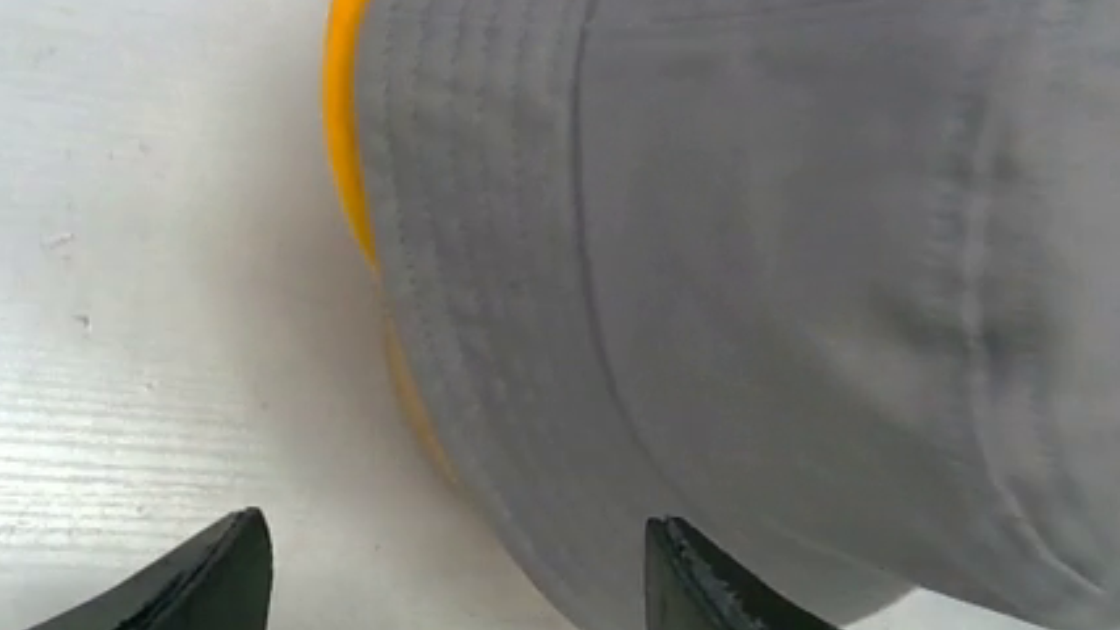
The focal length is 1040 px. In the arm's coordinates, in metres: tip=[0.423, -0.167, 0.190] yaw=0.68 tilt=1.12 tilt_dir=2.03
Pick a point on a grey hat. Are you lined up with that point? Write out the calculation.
Grey hat: at (843, 166)
Going straight down, the gripper lands at: (239, 570)
Error right in the picture ≈ 0.050 m
Error up in the picture ≈ 0.055 m
Picture right, in the arm's axes = (cos(yaw), sin(yaw)) = (cos(0.68), sin(0.68)) = (0.778, 0.629)
Picture up, in the arm's axes = (-sin(yaw), cos(yaw)) = (-0.629, 0.778)
Move = error right × picture right + error up × picture up = 0.050 × (0.778, 0.629) + 0.055 × (-0.629, 0.778) = (0.004, 0.074) m
Goal = tip + move = (0.423, -0.167) + (0.004, 0.074) = (0.427, -0.093) m
Distance to move = √(0.004² + 0.074²) = 0.074 m
Lined up (within 0.02 m)? 0.074 ≥ 0.02, so no
